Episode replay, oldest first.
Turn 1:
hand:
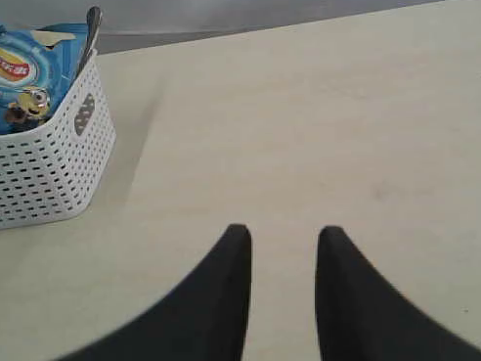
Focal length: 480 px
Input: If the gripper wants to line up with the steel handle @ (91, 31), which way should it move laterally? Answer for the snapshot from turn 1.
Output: left
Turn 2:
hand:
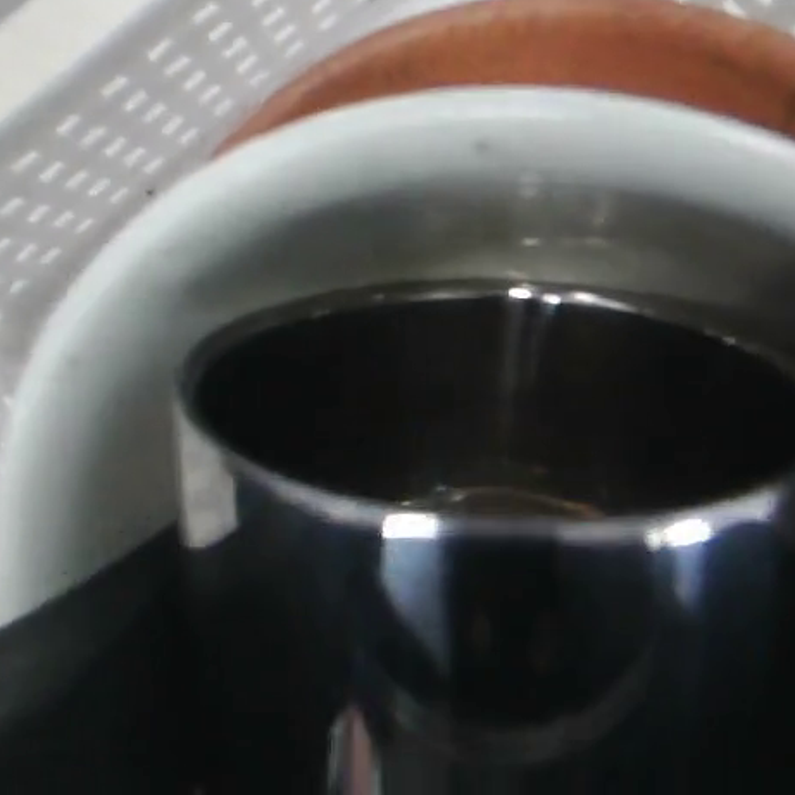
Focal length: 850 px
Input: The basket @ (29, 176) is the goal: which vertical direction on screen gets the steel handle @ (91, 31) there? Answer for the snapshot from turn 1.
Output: down
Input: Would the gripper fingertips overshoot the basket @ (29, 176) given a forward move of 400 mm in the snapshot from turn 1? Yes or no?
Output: Yes.
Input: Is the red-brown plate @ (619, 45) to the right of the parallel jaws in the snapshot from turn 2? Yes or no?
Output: Yes.
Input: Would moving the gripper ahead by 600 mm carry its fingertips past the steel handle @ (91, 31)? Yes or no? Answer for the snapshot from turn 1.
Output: Yes.
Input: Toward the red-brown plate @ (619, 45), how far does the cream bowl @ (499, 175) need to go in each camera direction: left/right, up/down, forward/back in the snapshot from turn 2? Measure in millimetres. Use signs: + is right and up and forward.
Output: 17, 25, 38
